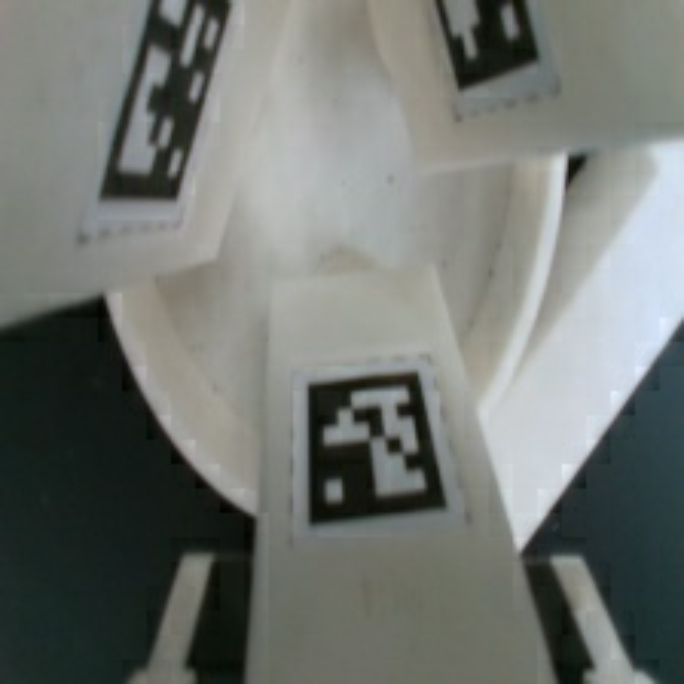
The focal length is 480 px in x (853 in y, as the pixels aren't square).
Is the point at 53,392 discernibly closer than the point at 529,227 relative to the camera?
No

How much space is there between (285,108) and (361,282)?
4.1 centimetres

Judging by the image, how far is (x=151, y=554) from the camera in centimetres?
14.7

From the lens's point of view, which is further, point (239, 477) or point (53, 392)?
point (53, 392)

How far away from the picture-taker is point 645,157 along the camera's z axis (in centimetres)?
11.0

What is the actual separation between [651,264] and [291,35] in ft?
0.29

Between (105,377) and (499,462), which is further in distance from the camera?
(105,377)

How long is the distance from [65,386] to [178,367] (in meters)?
0.04

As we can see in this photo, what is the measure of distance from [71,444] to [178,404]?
0.160 ft

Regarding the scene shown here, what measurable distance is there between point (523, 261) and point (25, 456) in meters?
0.14

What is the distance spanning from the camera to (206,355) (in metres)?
0.13

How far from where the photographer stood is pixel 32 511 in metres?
0.14

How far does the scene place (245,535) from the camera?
5.79 inches

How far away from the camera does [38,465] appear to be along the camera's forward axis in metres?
0.14

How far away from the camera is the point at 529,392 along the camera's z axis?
0.371ft

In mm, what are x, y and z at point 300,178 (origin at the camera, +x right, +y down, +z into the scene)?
(-12, -23, 127)

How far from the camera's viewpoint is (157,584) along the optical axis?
0.15m

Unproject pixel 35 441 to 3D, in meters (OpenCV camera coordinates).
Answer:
(-0.091, 0.017, 0.141)

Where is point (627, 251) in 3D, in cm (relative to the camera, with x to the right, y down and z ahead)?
(6.3, -1.1, 10.8)

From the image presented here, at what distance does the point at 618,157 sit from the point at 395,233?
0.184 feet

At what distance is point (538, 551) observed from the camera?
15.2cm
